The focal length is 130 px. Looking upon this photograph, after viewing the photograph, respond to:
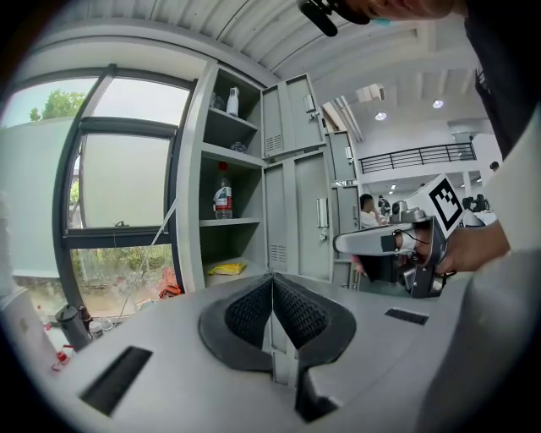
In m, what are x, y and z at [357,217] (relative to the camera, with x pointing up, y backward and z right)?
(-0.020, -0.803, 0.618)

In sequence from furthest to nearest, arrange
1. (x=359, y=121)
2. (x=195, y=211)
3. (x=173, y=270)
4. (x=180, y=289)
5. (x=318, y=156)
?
(x=359, y=121) > (x=173, y=270) > (x=180, y=289) > (x=318, y=156) > (x=195, y=211)

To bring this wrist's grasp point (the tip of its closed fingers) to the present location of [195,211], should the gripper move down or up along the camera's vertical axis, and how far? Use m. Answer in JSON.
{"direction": "up", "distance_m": 0.062}

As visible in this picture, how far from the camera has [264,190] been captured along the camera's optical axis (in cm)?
50.2

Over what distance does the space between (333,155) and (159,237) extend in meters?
1.45

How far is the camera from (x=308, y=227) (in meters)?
0.41

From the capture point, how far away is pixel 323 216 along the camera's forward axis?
375mm

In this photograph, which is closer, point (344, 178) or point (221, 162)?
point (221, 162)

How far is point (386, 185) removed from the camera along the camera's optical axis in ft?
13.08

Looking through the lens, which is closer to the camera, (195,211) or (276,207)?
(195,211)

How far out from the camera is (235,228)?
70.9 centimetres

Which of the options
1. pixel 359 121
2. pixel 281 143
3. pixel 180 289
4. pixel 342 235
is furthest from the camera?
pixel 359 121

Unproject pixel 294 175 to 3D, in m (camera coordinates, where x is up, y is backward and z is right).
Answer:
(0.136, -0.422, 0.081)

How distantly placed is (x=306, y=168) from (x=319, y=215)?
16.4 cm

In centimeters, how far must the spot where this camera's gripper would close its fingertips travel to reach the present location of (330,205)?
30.9

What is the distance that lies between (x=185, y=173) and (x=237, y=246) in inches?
18.88

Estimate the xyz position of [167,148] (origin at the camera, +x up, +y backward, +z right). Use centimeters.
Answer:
(54.4, -80.1, -83.9)

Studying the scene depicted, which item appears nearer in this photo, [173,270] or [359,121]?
[173,270]

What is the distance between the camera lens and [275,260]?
0.48 m

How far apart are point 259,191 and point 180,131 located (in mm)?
893

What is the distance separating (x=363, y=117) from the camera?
388.2 cm

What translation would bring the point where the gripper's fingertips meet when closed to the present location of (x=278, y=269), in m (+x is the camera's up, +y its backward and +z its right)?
(-0.158, -0.362, 0.022)

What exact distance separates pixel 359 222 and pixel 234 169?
2.868ft

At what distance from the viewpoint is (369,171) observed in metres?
4.32

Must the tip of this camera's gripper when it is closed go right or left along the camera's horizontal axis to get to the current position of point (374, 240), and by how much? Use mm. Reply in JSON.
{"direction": "right", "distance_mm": 116}

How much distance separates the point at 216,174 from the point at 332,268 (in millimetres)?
544

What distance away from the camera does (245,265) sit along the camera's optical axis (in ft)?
1.70
